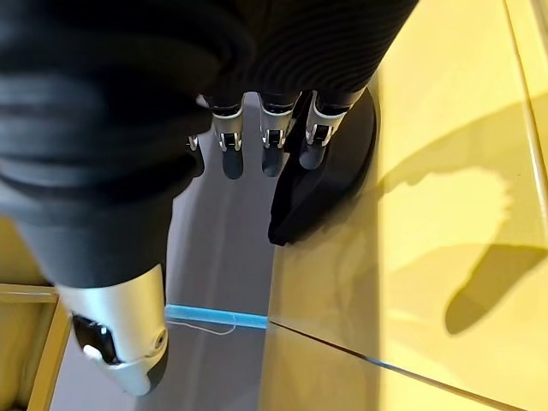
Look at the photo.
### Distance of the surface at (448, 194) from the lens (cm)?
16.7 cm from the camera.

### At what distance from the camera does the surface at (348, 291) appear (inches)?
The surface at (348, 291) sits about 10.2 in away.

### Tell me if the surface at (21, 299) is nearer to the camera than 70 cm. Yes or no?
Yes

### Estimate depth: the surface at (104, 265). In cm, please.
It's about 6.2 cm away.

